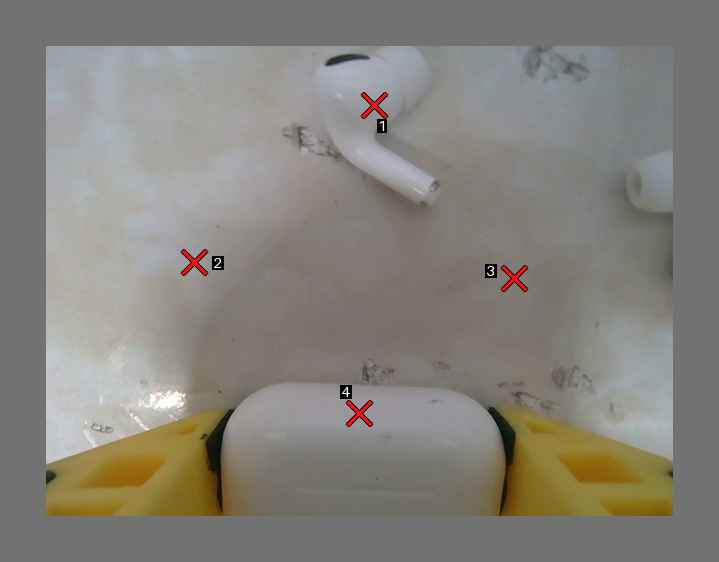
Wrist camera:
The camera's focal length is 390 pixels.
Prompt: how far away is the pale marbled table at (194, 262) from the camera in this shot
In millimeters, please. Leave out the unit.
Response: 87

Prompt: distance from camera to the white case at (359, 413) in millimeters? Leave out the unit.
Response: 73

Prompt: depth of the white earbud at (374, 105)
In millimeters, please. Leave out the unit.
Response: 71

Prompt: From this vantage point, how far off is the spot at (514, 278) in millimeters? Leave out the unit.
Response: 88

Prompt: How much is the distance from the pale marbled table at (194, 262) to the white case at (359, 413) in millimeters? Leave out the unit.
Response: 50

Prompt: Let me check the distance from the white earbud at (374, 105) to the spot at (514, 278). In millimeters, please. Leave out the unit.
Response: 48

